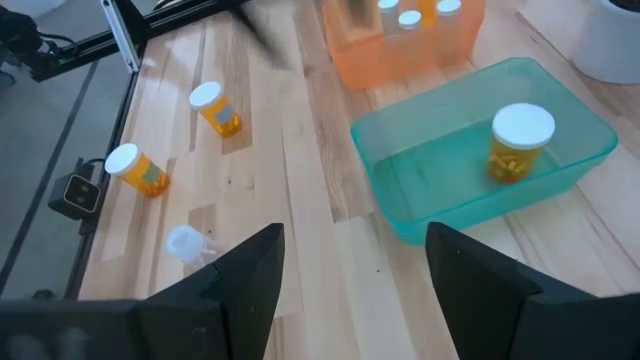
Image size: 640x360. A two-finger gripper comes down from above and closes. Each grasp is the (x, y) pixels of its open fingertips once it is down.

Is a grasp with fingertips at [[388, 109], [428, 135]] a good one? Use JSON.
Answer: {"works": true}

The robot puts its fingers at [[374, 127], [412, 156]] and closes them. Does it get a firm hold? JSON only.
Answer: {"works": false, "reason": "off_balance"}

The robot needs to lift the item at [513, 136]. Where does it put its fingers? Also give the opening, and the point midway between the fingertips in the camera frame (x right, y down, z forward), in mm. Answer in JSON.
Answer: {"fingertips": [[491, 187], [520, 223]], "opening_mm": 38, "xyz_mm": [155, 18, 273]}

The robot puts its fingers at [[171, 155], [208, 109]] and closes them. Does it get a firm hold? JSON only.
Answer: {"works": false, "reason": "finger_hits_object"}

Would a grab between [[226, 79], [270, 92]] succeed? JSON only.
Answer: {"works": false, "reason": "misses"}

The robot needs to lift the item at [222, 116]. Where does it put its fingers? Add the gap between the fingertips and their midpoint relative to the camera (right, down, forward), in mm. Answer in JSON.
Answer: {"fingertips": [[196, 124], [236, 97]], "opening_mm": 65, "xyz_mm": [-145, -99, 442]}

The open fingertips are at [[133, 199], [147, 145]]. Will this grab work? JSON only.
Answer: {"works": true}

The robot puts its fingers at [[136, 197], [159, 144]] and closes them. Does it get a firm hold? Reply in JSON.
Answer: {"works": true}

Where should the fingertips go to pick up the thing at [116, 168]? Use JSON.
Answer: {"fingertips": [[119, 190], [157, 152]]}

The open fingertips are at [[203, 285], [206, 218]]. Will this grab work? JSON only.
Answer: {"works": true}

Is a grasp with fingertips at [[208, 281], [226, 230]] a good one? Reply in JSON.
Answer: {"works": false, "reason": "slips"}

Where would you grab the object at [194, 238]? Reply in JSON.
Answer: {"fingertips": [[182, 273], [213, 229]]}

